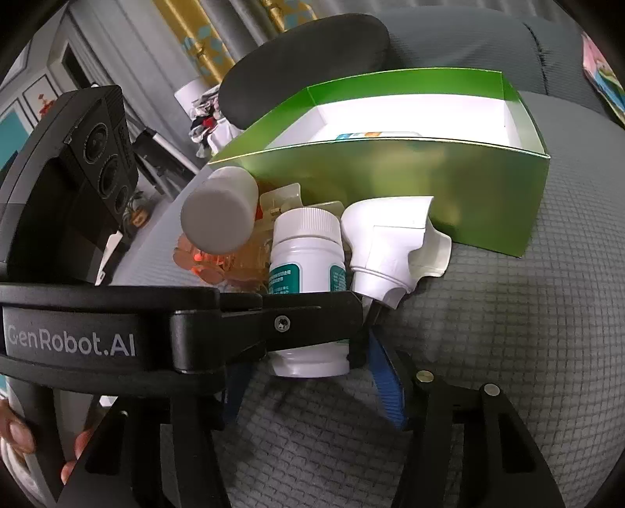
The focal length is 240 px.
**Ranking the spot at x=516, y=227 and the spot at x=247, y=113 by distance from the camera, which comes out farther?**
the spot at x=247, y=113

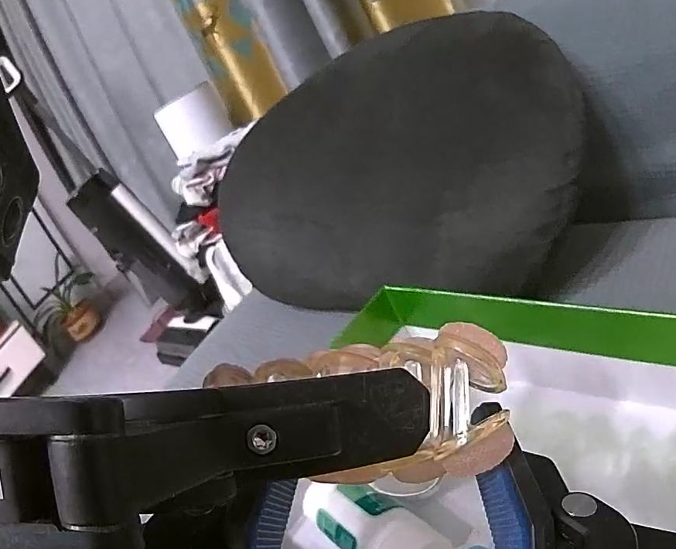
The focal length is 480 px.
**Ranking the spot at x=512, y=257 and the spot at x=648, y=547 by distance from the camera, which comes out farther?**
the spot at x=512, y=257

